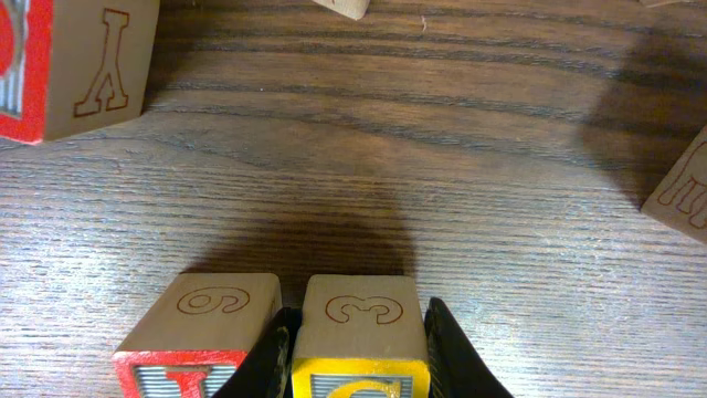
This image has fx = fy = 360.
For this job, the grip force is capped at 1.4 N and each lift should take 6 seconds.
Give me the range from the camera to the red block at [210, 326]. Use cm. 8.1
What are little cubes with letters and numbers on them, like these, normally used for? playing and learning letters
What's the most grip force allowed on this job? 1.4 N
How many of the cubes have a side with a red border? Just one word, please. two
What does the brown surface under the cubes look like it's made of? wood
